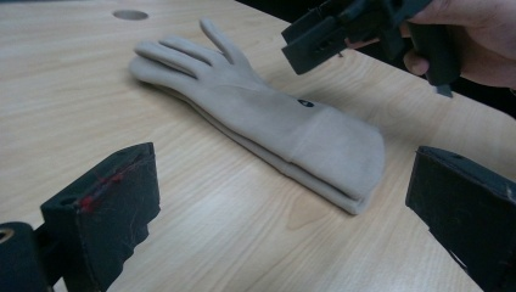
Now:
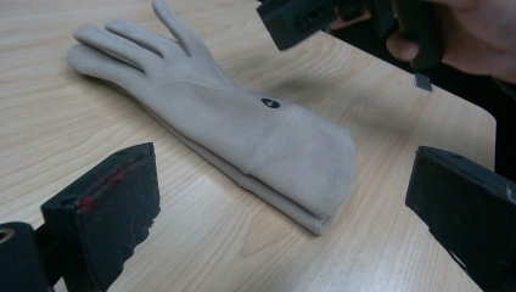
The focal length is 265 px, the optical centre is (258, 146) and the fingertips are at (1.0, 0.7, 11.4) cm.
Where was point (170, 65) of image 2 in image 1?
[218, 71]
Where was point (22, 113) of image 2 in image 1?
[96, 113]
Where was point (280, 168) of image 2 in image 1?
[318, 156]
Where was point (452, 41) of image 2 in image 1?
[467, 56]
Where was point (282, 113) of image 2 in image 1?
[317, 112]
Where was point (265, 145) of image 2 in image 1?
[304, 137]
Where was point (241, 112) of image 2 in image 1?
[281, 110]
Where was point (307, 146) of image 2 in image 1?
[340, 139]
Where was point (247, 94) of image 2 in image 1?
[285, 95]
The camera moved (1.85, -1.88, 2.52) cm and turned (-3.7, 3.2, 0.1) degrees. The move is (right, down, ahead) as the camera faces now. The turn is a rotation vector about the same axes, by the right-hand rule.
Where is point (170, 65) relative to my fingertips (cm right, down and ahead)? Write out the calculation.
In image 1: (218, 71)
Lens distortion: small
With the camera's turn undone = (218, 71) rotated by (3.7, -3.2, -0.1) degrees = (202, 51)
Disparity in x = 202 − 170 = 32 px
Pixels from centre = 202 − 258 = -56 px
Depth = (focal length × move right − pixels from centre × move ahead) ÷ disparity = (265 × 1.85 − (-56) × 2.52) ÷ 32 = (490.25 − (-141.12)) ÷ 32 = 631.37 ÷ 32 = 19.7 cm
Right of the camera = (x − centre x) × depth ÷ focal length = (170 − 258) × 19.7 ÷ 265 = -6.5 cm
Down from the camera = (y − centre y) × depth ÷ focal length = (65 − 146) × 19.7 ÷ 265 = -6.0 cm
From the fingertips = (right, down, depth) − fingertips = (-6.5, -6.0, 19.7) − (1.0, 0.7, 11.4) = (-7.5, -6.7, 8.3) cm
If I closed now, would that point be between the fingertips? no
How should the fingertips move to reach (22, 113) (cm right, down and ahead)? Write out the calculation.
In image 1: (96, 113)
Lens distortion: small
With the camera's turn undone = (96, 113) rotated by (3.7, -3.2, -0.1) degrees = (73, 94)
Disparity in x = 73 − 22 = 51 px
Pixels from centre = 73 − 258 = -185 px
Depth = (focal length × move right − pixels from centre × move ahead) ÷ disparity = (265 × 1.85 − (-185) × 2.52) ÷ 51 = (490.25 − (-466.2)) ÷ 51 = 956.45 ÷ 51 = 18.8 cm
Right of the camera = (x − centre x) × depth ÷ focal length = (22 − 258) × 18.8 ÷ 265 = -16.7 cm
Down from the camera = (y − centre y) × depth ÷ focal length = (113 − 146) × 18.8 ÷ 265 = -2.3 cm
From the fingertips = (right, down, depth) − fingertips = (-16.7, -2.3, 18.8) − (1.0, 0.7, 11.4) = (-17.7, -3.0, 7.4) cm
If I closed now, would that point be between the fingertips? no
